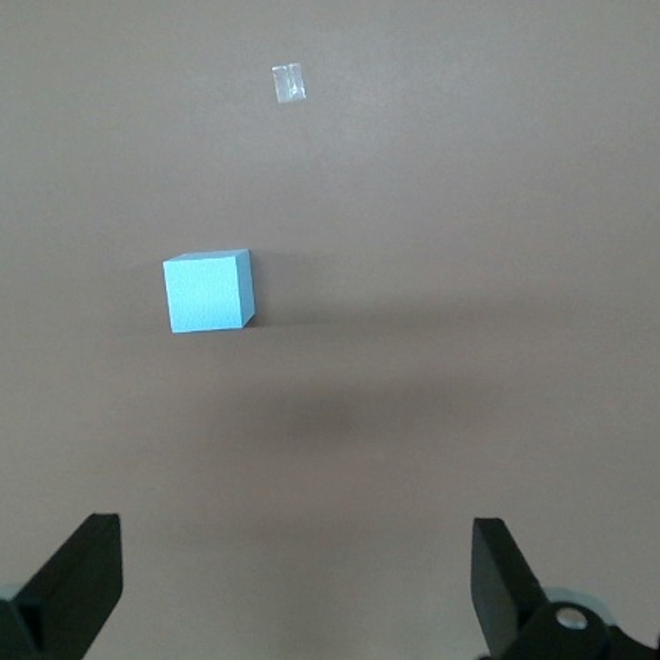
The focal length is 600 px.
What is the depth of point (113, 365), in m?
0.561
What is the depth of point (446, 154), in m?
0.508
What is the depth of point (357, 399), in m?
0.560
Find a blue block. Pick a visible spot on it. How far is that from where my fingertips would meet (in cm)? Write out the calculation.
Where the fingertips would meet: pixel (299, 529), depth ≈ 16.4 cm
Blue block: pixel (206, 285), depth ≈ 48.7 cm
Forward = object depth - fingertip depth = 48.7 - 16.4 = 32.3 cm
Right of the fingertips ≈ -9.6 cm
Down from the fingertips ≈ -7.7 cm
Straight-line distance = sqrt(forward^2 + right^2 + down^2) = sqrt(32.3^2 + (-9.6)^2 + (-7.7)^2) = 34.6 cm
